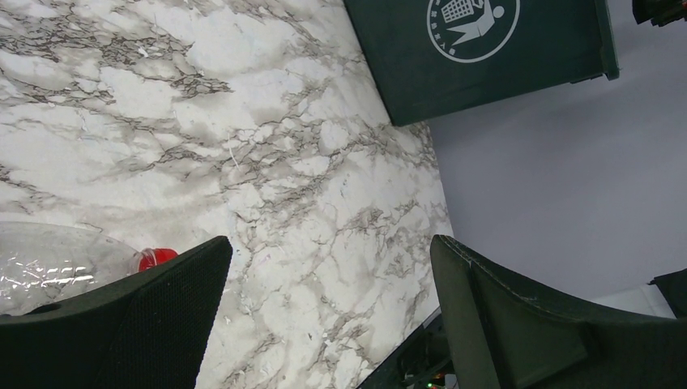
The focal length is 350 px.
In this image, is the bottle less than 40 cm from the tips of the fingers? yes
